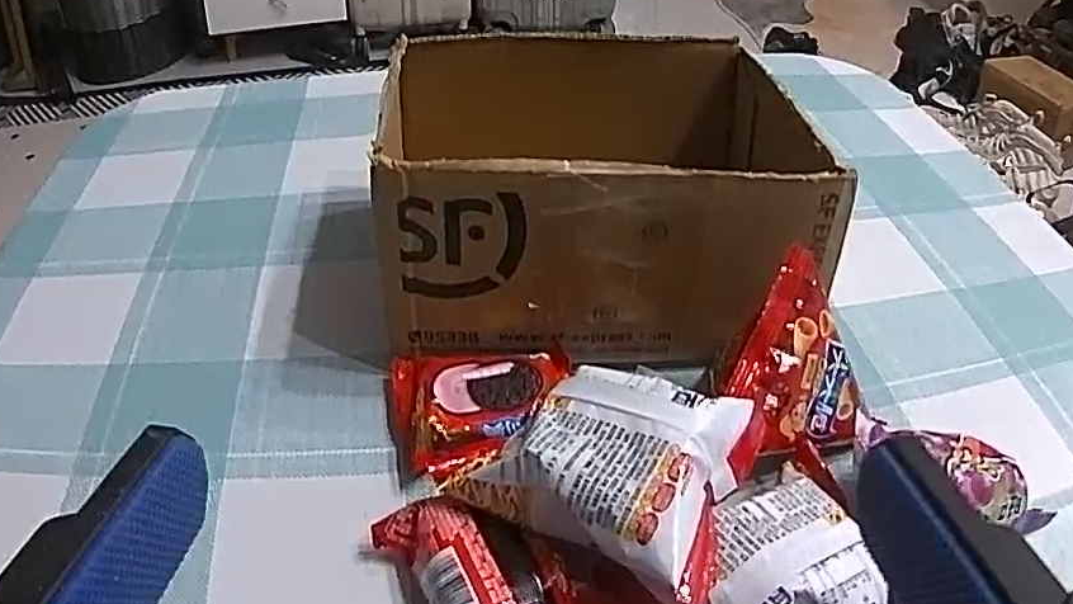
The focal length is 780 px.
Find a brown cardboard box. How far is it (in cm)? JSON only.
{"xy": [589, 196], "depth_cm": 35.7}
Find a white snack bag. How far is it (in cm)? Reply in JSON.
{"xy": [800, 567], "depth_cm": 24.9}
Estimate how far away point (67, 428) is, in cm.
36.4
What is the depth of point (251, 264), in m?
0.50
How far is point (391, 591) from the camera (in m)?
0.30
